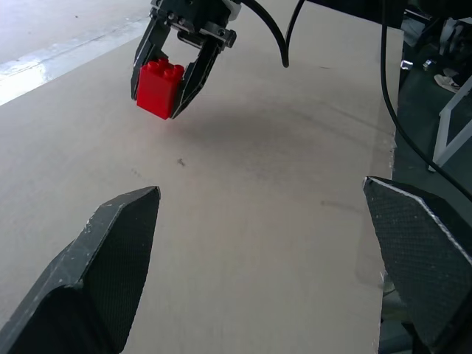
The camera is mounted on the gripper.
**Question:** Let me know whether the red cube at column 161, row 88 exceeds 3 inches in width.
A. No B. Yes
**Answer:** A

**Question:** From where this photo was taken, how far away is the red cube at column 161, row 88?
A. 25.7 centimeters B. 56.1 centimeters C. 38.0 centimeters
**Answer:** A

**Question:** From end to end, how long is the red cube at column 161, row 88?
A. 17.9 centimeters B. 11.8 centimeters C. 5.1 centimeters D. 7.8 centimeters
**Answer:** C

